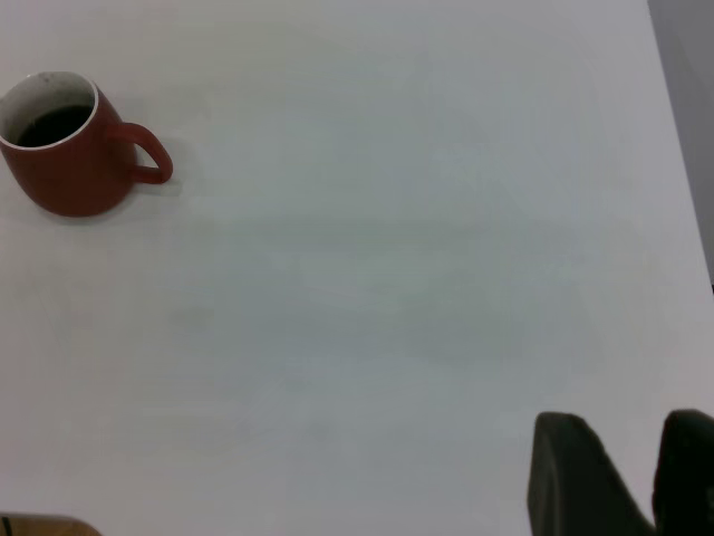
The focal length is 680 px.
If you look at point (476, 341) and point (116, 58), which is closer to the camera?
point (476, 341)

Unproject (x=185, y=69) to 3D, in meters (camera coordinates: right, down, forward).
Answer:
(-0.158, -0.196, 0.656)

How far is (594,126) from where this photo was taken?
0.614 m

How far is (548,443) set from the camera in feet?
0.363

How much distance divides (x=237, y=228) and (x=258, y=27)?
239mm

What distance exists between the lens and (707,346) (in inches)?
20.06

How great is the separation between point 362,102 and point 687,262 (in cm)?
31.1

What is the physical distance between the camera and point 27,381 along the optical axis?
19.85 inches

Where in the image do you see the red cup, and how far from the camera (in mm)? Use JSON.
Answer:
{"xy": [70, 152], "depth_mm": 509}

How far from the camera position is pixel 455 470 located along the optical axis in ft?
1.536

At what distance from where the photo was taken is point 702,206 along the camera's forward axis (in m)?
1.001

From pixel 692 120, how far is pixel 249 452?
714 mm

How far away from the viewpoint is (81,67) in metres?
0.659

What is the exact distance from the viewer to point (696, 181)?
0.969m

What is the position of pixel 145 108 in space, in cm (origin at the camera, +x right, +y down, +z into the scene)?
(-19.0, -15.3, 63.2)

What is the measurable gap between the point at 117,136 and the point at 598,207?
39.3 cm

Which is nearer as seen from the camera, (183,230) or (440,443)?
(440,443)

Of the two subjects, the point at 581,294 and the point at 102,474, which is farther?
the point at 581,294
